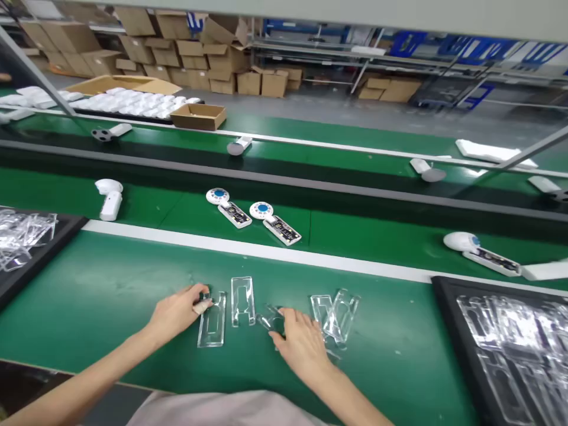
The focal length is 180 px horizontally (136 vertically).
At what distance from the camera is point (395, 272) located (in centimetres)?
48.3

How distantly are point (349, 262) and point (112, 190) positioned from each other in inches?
27.11

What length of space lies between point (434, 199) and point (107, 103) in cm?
149.6

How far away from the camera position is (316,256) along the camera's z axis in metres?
0.480

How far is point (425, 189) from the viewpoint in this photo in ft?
2.953

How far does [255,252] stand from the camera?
0.459 m

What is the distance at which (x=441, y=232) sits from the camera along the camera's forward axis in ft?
1.960

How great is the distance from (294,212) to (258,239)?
0.516 ft

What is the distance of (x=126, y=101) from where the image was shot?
0.837m

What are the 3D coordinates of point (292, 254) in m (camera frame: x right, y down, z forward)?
(0.019, 0.138, 0.473)

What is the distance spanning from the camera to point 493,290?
0.480 metres

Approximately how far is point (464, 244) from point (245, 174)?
25.51 inches

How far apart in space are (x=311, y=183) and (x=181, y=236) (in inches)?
17.32

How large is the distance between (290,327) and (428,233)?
511 mm

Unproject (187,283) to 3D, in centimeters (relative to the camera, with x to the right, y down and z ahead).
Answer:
(-21.2, 20.5, 38.5)

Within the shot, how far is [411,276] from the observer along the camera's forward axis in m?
0.480

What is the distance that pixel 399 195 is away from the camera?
0.625m

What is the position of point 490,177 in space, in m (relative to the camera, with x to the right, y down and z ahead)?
(0.927, -0.215, 0.955)
